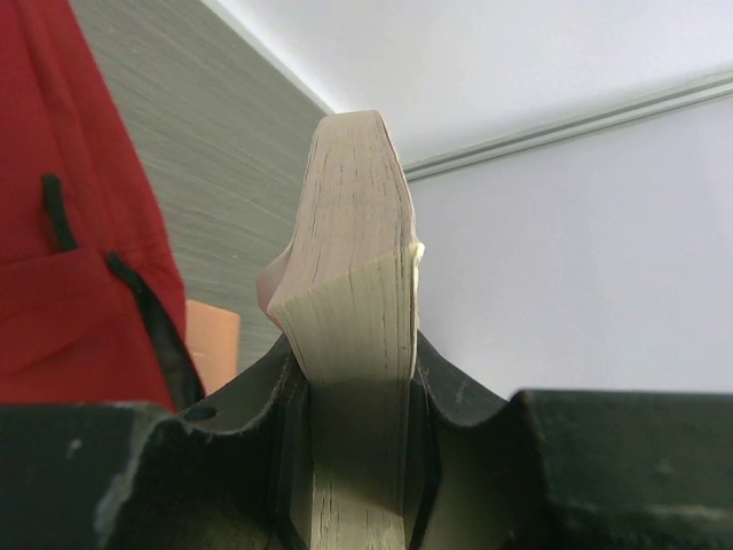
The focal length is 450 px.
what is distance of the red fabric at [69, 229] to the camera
The depth is 24.1 centimetres.
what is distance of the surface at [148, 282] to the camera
The depth is 30.6 centimetres.
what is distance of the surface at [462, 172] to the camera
The depth is 85.6 centimetres.
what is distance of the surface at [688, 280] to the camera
The depth is 65.3 centimetres.
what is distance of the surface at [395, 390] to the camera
The depth is 9.9 centimetres.
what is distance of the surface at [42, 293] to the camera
The depth is 22.0 centimetres.
